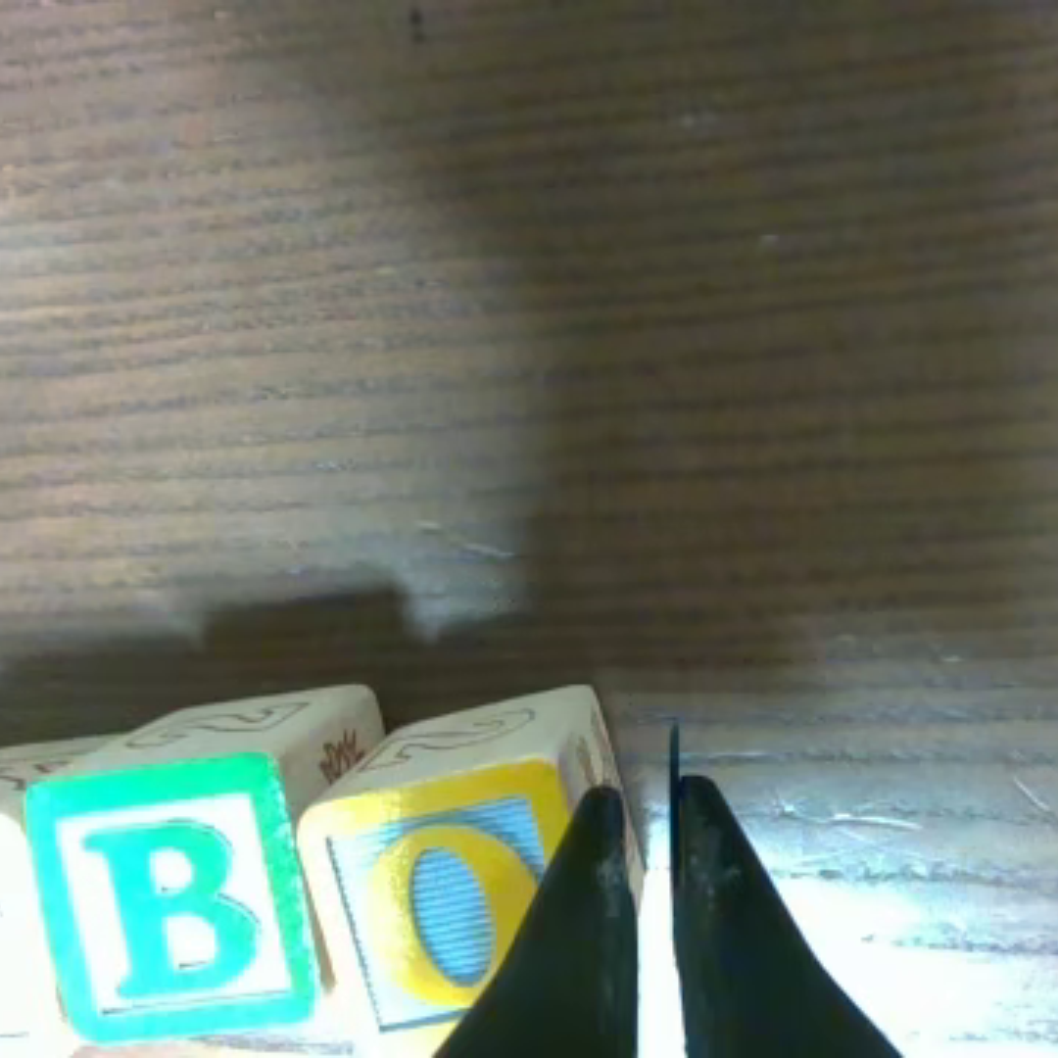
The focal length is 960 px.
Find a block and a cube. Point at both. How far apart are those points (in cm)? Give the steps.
Block: pixel (433, 833), depth ≈ 9.8 cm
Cube: pixel (171, 886), depth ≈ 10.2 cm
Gap across the image ≈ 3.0 cm
Depth gap = 10.2 − 9.8 = 0.4 cm
Total distance = √(gap across the image² + depth gap²) = √(3.0² + 0.4²) = 3.0 cm
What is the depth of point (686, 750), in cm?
12.6
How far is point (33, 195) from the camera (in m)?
0.129
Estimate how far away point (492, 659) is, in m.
0.128
